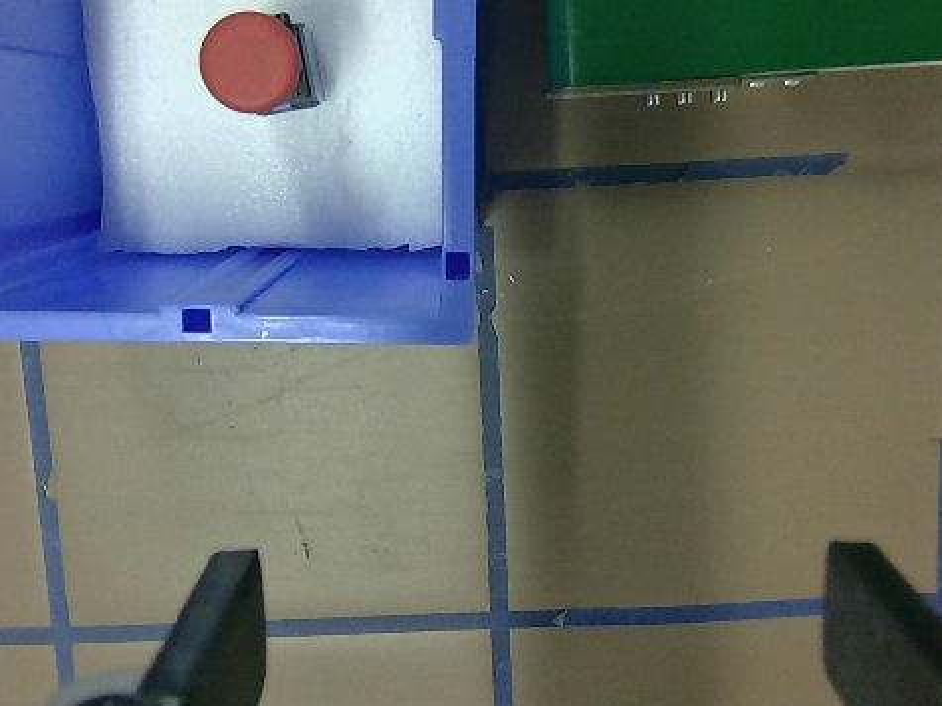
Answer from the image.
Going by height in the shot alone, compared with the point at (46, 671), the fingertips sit higher.
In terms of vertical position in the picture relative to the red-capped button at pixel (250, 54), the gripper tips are further down.
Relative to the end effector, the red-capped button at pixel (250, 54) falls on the left.
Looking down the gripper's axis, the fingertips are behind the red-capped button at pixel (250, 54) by 8.3 in.
